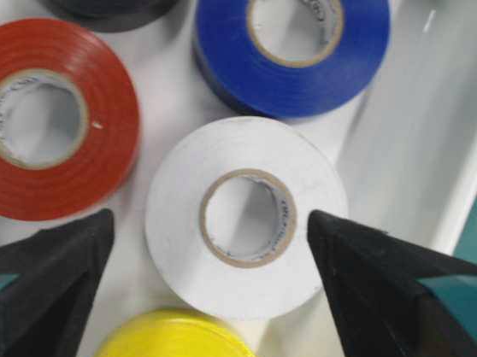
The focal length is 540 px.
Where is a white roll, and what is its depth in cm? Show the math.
Pixel: (231, 282)
Opposite edges: (208, 312), (277, 121)
Apparent span = sqrt((277 - 208)^2 + (312 - 121)^2) = 203 px
Actual span ≈ 7.2 cm
Distance = focal length * actual span / apparent span = 540 * 7.2 / 203 = 19.2 cm
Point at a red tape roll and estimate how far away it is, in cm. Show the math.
Pixel: (43, 46)
Opposite edges: (37, 19), (37, 219)
Apparent span = 219 - 19 = 200 px
Actual span ≈ 7.2 cm
Distance = focal length * actual span / apparent span = 540 * 7.2 / 200 = 19.4 cm
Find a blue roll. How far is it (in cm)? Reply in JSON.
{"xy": [259, 84], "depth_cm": 20.0}
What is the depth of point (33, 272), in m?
0.11
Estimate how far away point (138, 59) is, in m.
0.21
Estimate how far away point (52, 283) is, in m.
0.12
